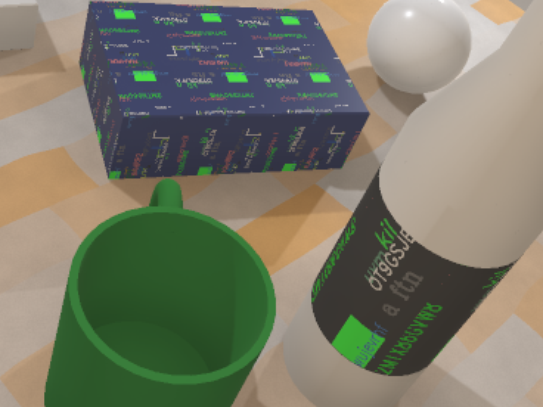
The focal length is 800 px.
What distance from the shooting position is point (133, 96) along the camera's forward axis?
0.39 m

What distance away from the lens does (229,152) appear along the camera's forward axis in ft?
1.38

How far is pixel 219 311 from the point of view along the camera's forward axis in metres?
0.33

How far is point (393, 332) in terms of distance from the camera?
31.0 centimetres

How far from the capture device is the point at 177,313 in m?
0.35

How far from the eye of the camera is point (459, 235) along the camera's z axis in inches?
10.56

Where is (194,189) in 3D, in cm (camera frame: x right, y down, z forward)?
(-4.1, -0.7, 42.1)

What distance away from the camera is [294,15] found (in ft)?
1.55

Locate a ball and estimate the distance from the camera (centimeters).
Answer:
(419, 42), 48.5 centimeters

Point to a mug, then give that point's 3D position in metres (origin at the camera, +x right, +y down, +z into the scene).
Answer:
(158, 320), at (-0.050, 0.051, 0.354)

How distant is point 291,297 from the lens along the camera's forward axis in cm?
39.4
